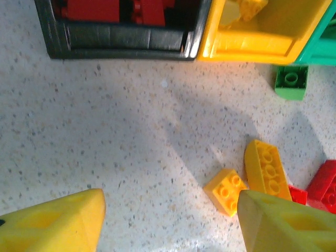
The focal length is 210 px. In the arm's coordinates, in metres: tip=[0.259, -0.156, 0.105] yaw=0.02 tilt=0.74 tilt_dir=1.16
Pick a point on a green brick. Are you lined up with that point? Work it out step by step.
Green brick: pixel (291, 82)
Going straight down, the gripper lands at: (133, 183)
Error right in the image ≈ 0.174 m
Error up in the image ≈ 0.110 m
Image right, in the arm's axes = (cos(yaw), sin(yaw)) = (cos(0.02), sin(0.02)) = (1.000, 0.020)
Image up, in the arm's axes = (-sin(yaw), cos(yaw)) = (-0.020, 1.000)
Move = error right × image right + error up × image up = 0.174 × (1.000, 0.020) + 0.110 × (-0.020, 1.000) = (0.172, 0.113) m
Goal = tip + move = (0.259, -0.156) + (0.172, 0.113) = (0.431, -0.043) m
Length of the move = √(0.172² + 0.113²) = 0.206 m
Lined up (within 0.02 m)? 0.206 ≥ 0.02, so no
